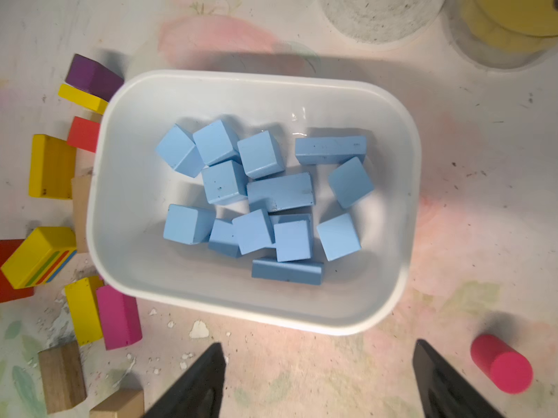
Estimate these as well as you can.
Q: If the block seen at x=53, y=154 were shoved straight toward the red cylinder seen at x=502, y=363, which way would it slide in the camera's view, right or left?
A) right
B) left
A: A
Q: Was the camera aimed too far left to have the blue cube seen at x=176, y=148 centred?
A) yes
B) no
A: B
Q: Which of the two gets the smaller horizontal pixel coordinate, the blue cube seen at x=176, y=148 or the red cylinder seen at x=502, y=363?
A) the red cylinder
B) the blue cube
A: B
